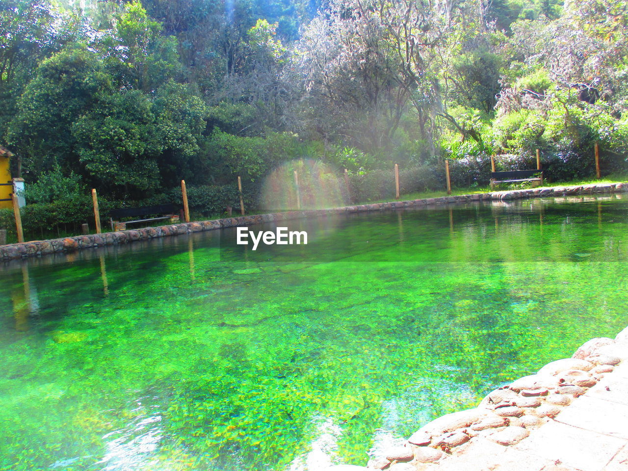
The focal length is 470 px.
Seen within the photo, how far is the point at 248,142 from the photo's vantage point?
661 inches

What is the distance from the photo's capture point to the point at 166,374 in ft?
12.2

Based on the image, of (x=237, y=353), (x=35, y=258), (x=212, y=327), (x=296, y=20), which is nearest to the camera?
(x=237, y=353)

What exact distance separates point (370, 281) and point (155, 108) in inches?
491

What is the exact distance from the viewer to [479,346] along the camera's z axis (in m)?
3.74

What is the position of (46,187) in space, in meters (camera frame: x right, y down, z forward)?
(-7.86, -1.42, 13.73)

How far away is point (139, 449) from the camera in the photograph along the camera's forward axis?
2688 mm

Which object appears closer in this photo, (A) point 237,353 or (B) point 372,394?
(B) point 372,394

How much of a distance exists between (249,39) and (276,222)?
12.3 metres

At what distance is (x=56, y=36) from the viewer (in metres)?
17.4

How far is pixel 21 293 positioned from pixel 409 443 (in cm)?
688

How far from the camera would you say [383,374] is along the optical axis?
340cm

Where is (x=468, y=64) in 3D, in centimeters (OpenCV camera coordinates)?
(957, -1061, 2903)

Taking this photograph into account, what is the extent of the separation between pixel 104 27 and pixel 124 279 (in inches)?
657

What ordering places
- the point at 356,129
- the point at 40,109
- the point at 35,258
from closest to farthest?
the point at 35,258, the point at 40,109, the point at 356,129

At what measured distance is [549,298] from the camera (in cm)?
479

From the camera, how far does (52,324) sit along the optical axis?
528 cm

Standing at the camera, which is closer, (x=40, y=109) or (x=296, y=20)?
(x=40, y=109)

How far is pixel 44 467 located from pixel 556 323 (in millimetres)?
3925

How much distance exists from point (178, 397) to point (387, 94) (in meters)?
19.7

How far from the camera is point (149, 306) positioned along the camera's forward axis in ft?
18.9

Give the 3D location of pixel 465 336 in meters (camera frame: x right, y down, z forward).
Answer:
(1.29, 0.86, 3.97)

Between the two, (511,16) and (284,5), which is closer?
(284,5)
